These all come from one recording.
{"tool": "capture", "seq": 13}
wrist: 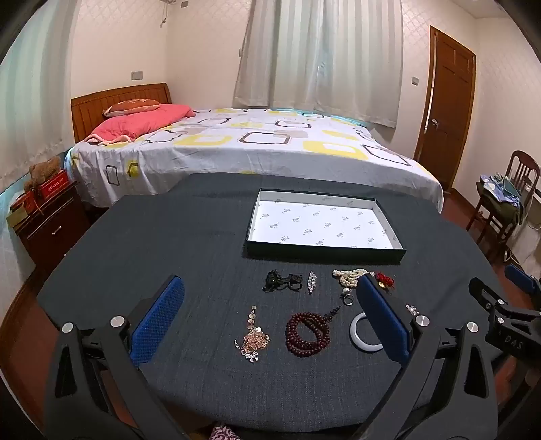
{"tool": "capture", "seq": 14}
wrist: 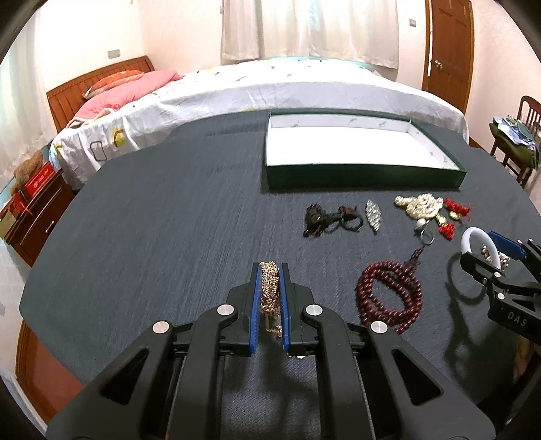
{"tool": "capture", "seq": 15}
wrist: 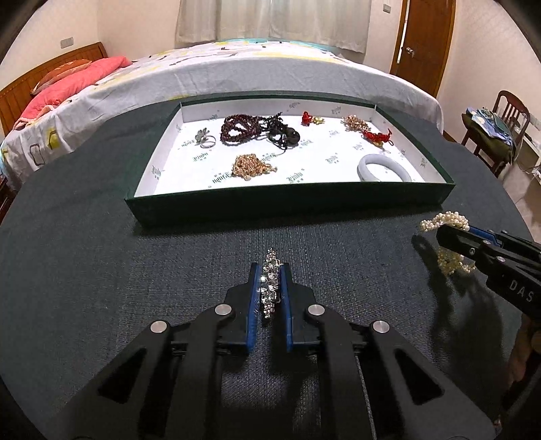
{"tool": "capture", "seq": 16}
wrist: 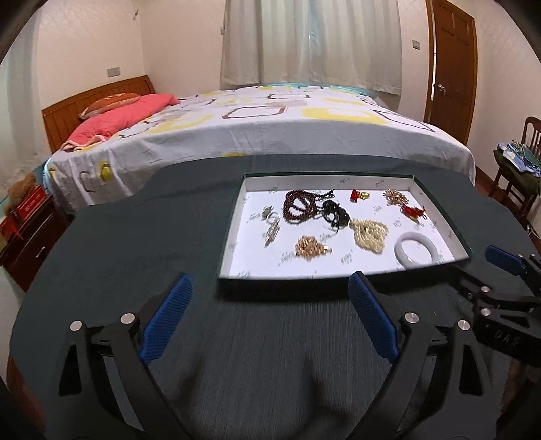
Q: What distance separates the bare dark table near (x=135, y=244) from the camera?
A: 0.282 meters.
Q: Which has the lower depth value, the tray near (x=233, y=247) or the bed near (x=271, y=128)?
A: The tray.
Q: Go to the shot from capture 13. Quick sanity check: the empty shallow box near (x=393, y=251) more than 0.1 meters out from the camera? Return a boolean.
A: True
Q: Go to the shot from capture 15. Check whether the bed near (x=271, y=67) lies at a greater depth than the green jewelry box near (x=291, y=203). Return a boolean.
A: True
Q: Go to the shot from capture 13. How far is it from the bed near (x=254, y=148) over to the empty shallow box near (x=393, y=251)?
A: 0.592 meters.
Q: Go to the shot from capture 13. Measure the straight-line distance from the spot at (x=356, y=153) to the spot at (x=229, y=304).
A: 0.728 meters.
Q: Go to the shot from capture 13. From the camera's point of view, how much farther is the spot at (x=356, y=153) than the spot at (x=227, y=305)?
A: 0.456 meters.
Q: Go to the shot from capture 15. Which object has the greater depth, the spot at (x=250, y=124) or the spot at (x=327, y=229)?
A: The spot at (x=250, y=124).
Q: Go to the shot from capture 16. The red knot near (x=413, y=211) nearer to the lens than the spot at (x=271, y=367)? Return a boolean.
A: False
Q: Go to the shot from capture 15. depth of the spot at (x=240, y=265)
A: 0.142 meters.
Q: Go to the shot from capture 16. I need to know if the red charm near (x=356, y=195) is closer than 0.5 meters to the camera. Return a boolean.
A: True
